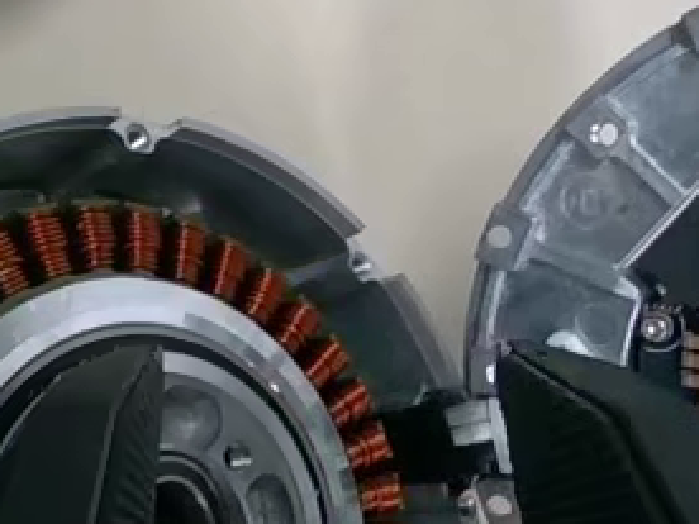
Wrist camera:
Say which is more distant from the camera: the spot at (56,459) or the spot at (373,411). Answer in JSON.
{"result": "spot at (373,411)"}

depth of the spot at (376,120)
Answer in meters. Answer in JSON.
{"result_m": 0.181}

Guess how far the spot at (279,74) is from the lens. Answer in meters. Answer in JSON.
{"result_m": 0.167}

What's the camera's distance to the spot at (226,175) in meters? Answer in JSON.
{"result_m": 0.117}

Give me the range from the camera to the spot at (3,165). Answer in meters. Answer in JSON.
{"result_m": 0.100}

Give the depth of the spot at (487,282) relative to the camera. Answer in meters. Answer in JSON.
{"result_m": 0.131}

